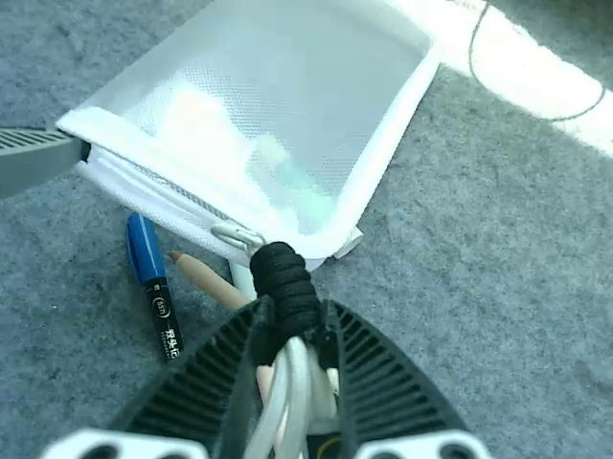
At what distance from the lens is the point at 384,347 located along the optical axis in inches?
4.08

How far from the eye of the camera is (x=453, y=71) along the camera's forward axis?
290 millimetres

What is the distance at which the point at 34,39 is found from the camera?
0.284 meters

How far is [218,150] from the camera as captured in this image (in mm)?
252

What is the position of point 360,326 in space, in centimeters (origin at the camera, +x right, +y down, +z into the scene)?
(1.1, 2.5, 11.3)

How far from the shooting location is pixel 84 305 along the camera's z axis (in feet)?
0.733

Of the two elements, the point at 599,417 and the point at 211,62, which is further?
the point at 211,62

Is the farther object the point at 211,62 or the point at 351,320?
the point at 211,62

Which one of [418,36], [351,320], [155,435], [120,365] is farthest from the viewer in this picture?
[418,36]

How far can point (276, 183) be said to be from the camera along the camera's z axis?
9.74 inches

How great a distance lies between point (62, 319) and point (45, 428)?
0.051 metres

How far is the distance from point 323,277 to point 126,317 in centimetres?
10.3

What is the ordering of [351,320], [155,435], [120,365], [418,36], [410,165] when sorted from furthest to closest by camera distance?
1. [418,36]
2. [410,165]
3. [120,365]
4. [351,320]
5. [155,435]

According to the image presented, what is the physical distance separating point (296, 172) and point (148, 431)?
18.8 cm

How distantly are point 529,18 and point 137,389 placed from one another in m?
0.346

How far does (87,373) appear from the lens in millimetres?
212

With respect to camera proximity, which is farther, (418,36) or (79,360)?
(418,36)

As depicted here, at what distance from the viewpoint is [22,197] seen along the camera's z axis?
24.3 cm

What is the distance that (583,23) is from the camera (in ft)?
1.021

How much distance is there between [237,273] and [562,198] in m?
0.196

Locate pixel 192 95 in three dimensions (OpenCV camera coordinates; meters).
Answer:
(-0.077, -0.083, 0.265)

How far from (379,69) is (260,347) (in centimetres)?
22.8

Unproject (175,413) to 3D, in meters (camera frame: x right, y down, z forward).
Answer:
(-0.027, 0.035, 0.083)
